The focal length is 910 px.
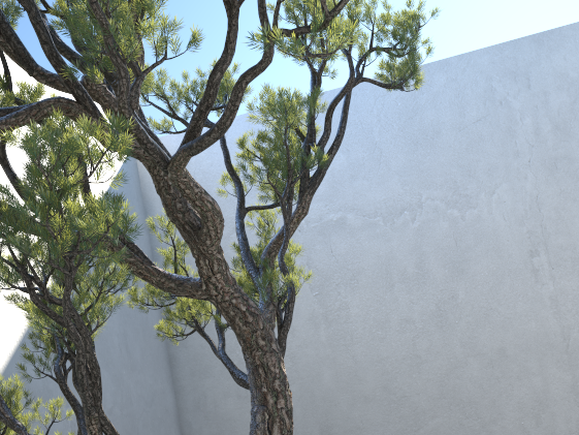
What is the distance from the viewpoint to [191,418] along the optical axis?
5.99 metres

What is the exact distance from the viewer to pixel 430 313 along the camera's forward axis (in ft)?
18.2

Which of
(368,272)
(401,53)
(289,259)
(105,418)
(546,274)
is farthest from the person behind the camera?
(368,272)

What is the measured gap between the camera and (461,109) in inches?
222

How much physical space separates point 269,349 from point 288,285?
28 centimetres

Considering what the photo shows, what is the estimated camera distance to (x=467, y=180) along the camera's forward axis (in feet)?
18.3

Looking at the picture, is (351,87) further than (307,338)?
No

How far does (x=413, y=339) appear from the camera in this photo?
5574 mm

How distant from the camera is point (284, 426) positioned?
2.75 metres

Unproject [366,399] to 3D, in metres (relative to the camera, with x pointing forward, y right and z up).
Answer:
(5.62, 0.48, -1.13)

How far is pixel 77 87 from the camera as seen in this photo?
99.8 inches

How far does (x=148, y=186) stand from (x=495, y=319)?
250 cm

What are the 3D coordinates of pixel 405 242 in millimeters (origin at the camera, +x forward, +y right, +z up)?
(5664, 715, -155)

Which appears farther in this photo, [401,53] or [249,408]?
[249,408]

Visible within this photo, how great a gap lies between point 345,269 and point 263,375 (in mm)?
2991

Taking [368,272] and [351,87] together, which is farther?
[368,272]

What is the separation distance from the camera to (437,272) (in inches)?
220

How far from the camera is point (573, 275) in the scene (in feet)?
17.5

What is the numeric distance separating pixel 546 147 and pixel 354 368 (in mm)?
1760

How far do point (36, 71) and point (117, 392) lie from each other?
3.01 m

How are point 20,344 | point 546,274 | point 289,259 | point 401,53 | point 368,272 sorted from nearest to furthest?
point 289,259 < point 401,53 < point 20,344 < point 546,274 < point 368,272

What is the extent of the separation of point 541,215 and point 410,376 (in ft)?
4.07

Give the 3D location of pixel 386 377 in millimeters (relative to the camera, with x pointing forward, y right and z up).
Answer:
(5600, 604, -991)
